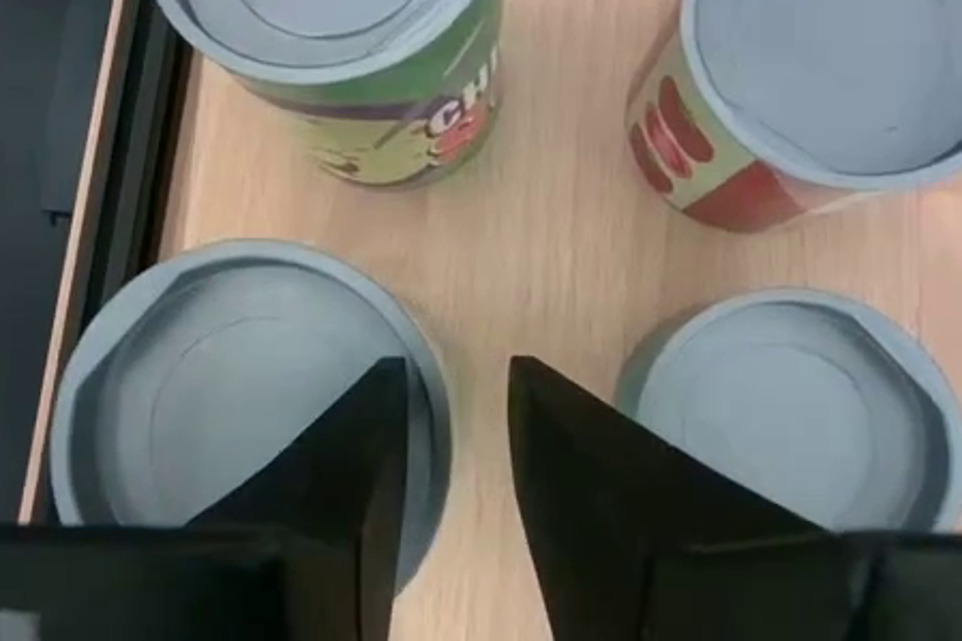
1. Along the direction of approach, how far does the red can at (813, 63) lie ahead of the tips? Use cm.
4.0
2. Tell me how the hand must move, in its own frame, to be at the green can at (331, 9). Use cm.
left: 2.0, up: 5.6, forward: 2.7
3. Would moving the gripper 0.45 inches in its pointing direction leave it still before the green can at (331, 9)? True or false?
true
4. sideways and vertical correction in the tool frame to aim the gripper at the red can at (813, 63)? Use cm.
right: 7.0, up: 4.6
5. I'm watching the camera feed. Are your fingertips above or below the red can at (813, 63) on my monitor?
below
